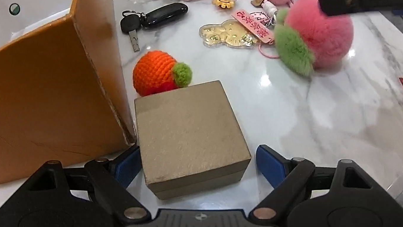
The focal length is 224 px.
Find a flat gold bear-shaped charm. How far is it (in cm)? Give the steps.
Position in the image: (227, 35)
Endpoints: (199, 31), (251, 34)
Span in pixels = sqrt((251 - 199)**2 + (34 - 31)**2) = 52 px
Real span ~ 5.9 cm
Depth = focal length * real span / span in pixels = 224 * 5.9 / 52 = 25.4 cm
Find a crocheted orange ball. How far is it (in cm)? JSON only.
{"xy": [157, 73], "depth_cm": 16.1}
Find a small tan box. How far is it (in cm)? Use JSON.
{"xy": [188, 135], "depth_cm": 12.0}
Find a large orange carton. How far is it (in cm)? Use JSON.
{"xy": [37, 76], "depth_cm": 8.0}
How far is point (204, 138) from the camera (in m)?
0.119
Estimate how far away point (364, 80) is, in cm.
20.1
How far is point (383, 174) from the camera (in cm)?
13.8
